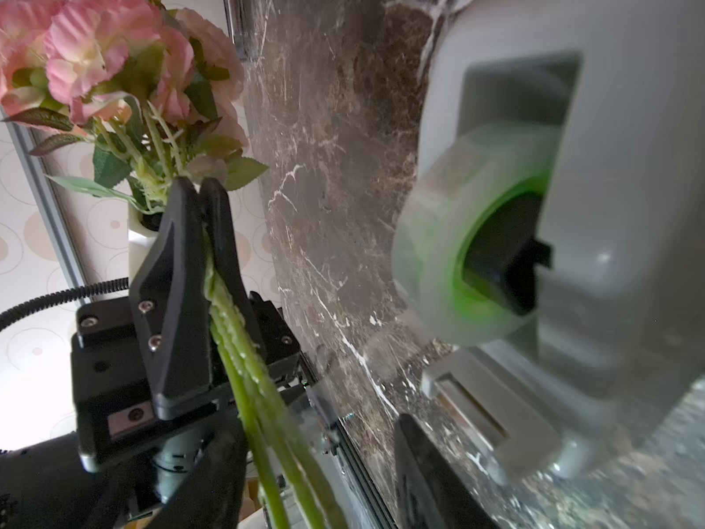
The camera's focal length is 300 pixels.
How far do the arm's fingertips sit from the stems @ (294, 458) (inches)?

0.4 inches

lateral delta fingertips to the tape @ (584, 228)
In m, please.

Right 0.043 meters

